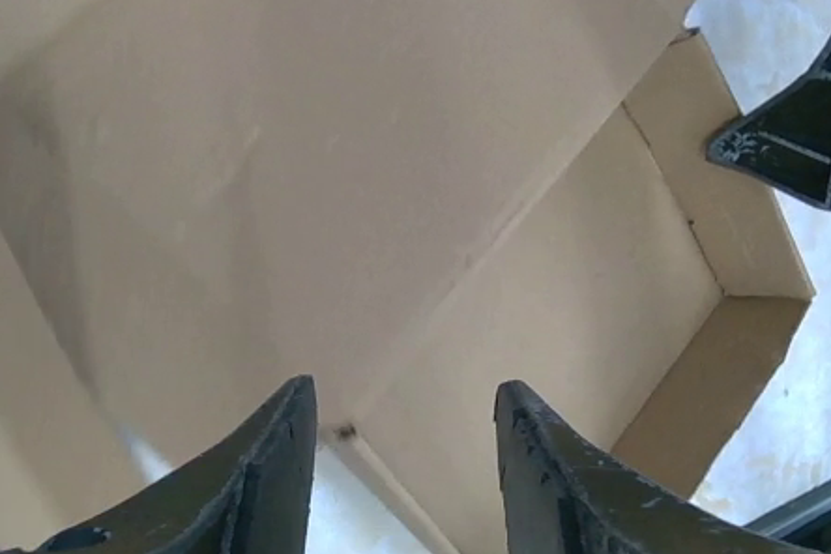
### Determine the left-right offset of the box @ (364, 133) from the fingertips. Measure in inches.
0.8 inches to the left

### Tool tip moves 8 inches along its heading. Still short of the box @ (364, 133) afterwards? True or false?
false

